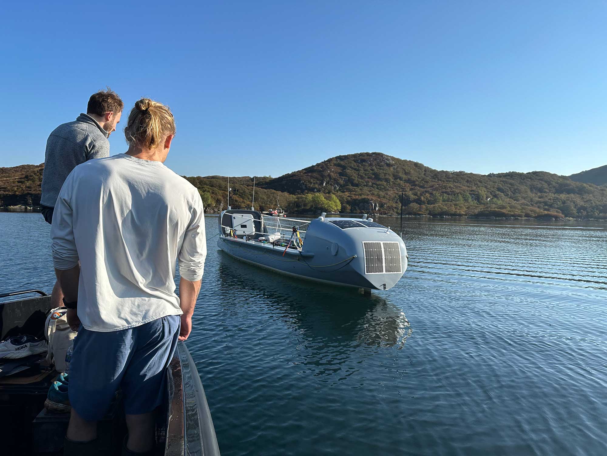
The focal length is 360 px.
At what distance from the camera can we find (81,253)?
2105 mm

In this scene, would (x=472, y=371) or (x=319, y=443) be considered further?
(x=472, y=371)

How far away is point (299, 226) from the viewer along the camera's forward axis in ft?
68.8

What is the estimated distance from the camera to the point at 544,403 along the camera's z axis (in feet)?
23.7

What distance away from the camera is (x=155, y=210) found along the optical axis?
7.00 feet

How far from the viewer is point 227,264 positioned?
78.2 ft

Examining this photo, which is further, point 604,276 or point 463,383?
point 604,276

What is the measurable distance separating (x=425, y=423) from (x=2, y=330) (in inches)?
260

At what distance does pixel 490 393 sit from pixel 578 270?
72.8ft

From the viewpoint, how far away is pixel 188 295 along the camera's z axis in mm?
2553

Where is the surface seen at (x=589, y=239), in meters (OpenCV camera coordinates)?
(38.16, 1.52, 47.84)

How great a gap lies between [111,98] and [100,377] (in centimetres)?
273

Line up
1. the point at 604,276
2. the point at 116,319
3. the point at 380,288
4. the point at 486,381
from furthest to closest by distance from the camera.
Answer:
the point at 604,276
the point at 380,288
the point at 486,381
the point at 116,319

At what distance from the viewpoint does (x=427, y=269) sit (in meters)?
23.2

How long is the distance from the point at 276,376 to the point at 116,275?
6718 millimetres

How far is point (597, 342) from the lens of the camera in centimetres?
1094

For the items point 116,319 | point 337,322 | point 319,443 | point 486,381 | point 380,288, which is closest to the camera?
point 116,319

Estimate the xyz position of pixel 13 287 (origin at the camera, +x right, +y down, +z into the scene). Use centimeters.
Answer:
(-1167, 238, 1447)

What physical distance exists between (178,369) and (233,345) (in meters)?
7.26

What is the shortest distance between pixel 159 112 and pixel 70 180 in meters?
0.68

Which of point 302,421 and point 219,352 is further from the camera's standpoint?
point 219,352

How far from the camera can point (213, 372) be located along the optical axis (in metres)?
8.09

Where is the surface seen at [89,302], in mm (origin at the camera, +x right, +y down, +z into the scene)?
(-1234, 430, 2072)
